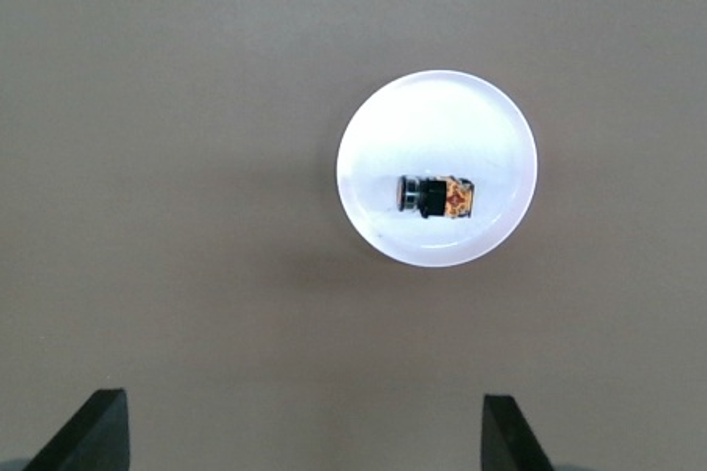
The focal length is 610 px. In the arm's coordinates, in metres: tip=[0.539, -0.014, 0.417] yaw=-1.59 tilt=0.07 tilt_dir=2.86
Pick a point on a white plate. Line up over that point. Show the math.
White plate: at (434, 123)
Going straight down, the gripper lands at: (342, 173)
Offset right in the image ≈ 0.087 m
Offset up in the image ≈ 0.044 m
Image right, in the arm's axes = (cos(yaw), sin(yaw)) = (cos(-1.59), sin(-1.59)) = (-0.019, -1.000)
Image up, in the arm's axes = (-sin(yaw), cos(yaw)) = (1.000, -0.019)
Move = offset right × image right + offset up × image up = 0.087 × (-0.019, -1.000) + 0.044 × (1.000, -0.019) = (0.042, -0.088) m
New position = tip + move = (0.539, -0.014) + (0.042, -0.088) = (0.581, -0.102) m
Distance to move = √(0.042² + (-0.088)²) = 0.098 m
Already lined up (within 0.02 m)? 0.098 ≥ 0.02, so no
